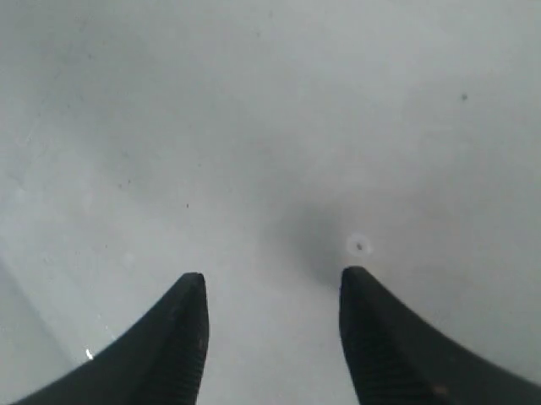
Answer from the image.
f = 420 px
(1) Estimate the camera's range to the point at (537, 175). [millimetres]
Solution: The point at (537, 175) sits about 102 millimetres away.
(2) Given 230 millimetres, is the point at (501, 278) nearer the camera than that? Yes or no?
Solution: Yes.
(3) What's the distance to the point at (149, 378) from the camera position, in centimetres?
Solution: Roughly 6.9 centimetres.
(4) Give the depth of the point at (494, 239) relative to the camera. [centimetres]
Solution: About 10.9 centimetres.
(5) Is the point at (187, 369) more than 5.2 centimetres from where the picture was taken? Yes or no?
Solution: Yes.
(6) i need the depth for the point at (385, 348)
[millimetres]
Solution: 82 millimetres or so.
